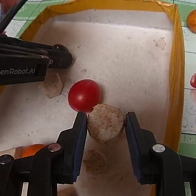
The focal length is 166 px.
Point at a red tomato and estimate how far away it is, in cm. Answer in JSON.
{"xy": [84, 94], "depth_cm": 14.4}
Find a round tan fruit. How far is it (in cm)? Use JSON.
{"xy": [105, 123], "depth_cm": 11.1}
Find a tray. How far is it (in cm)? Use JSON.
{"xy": [178, 55], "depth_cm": 13.3}
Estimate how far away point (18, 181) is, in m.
0.059
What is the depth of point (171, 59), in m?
0.156
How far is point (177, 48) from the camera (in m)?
0.139
